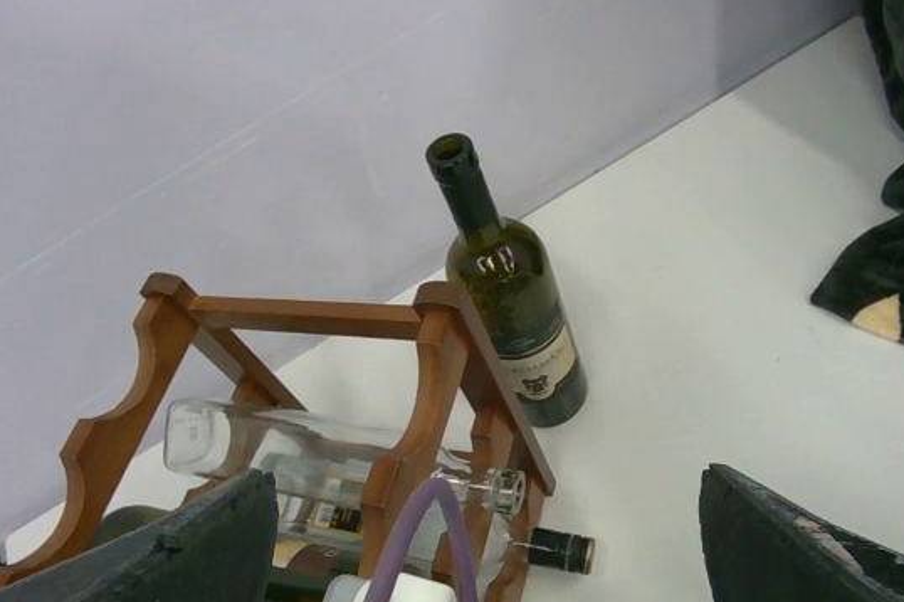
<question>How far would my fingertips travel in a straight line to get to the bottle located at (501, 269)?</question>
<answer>roughly 0.363 m</answer>
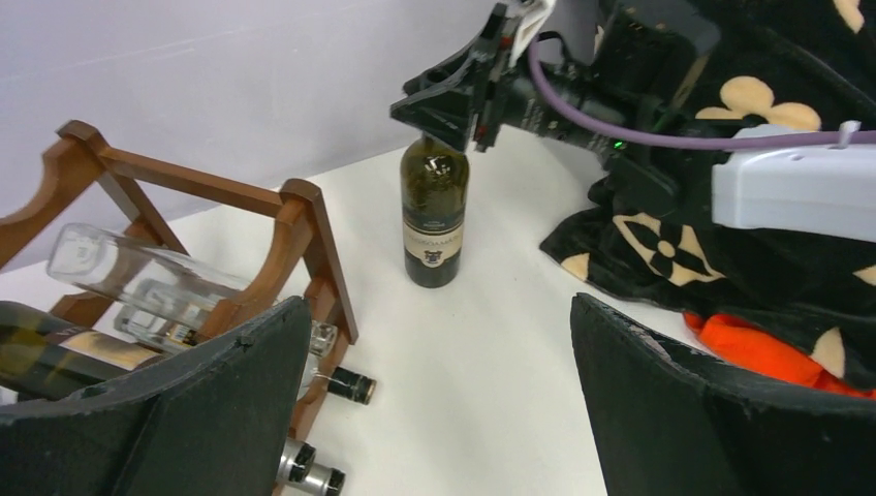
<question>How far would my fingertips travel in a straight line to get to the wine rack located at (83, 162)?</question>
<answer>roughly 0.385 m</answer>
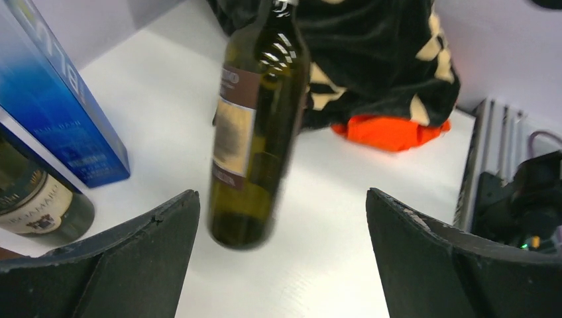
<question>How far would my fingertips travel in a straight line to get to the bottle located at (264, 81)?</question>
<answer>roughly 0.089 m</answer>
